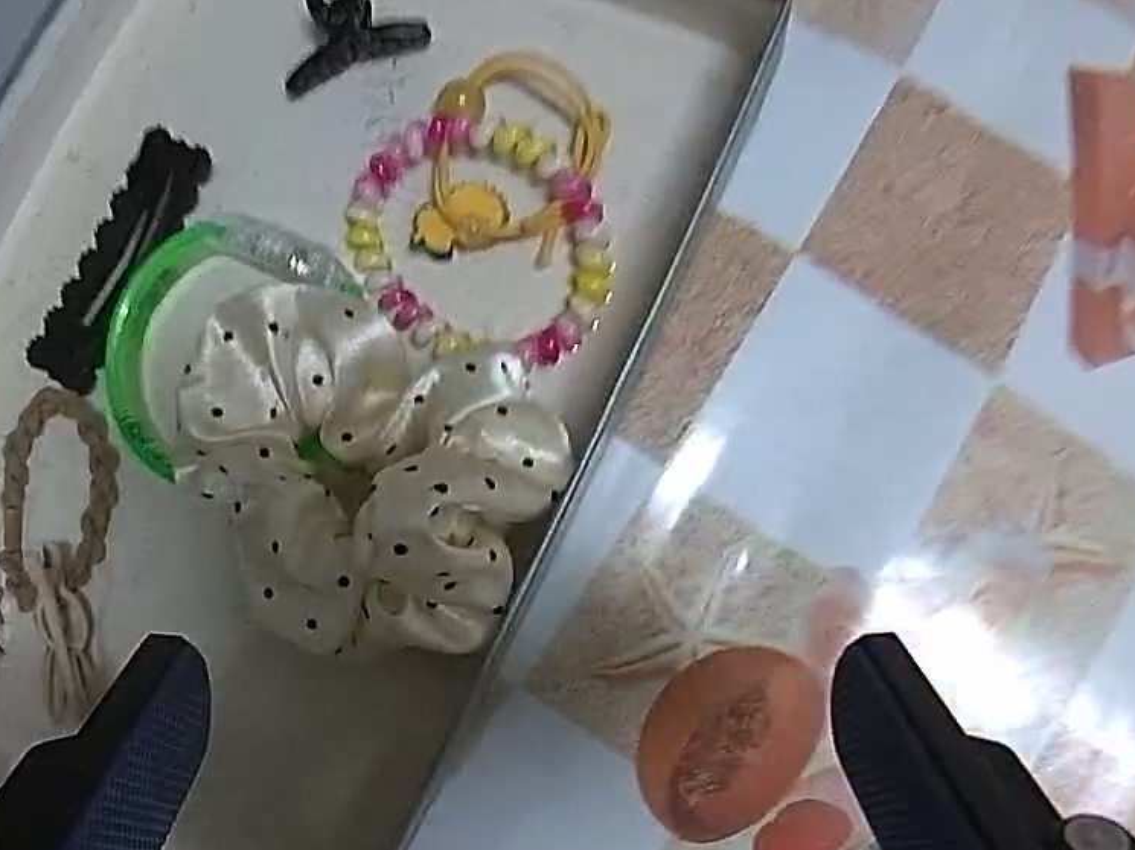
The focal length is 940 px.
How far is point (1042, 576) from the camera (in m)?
0.216
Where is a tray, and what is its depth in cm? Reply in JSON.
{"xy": [182, 20], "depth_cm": 28.1}
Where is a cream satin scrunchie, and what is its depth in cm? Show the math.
Position in the image: (334, 425)
Edge pixels: (294, 645), (408, 342)
Apparent span = √((408 − 294)² + (645 − 342)²) = 324 px
Real span ≈ 7.7 cm
Distance = focal length × real span / apparent span = 940 × 7.7 / 324 = 22.3 cm
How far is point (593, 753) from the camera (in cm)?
22.8
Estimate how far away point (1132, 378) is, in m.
0.220
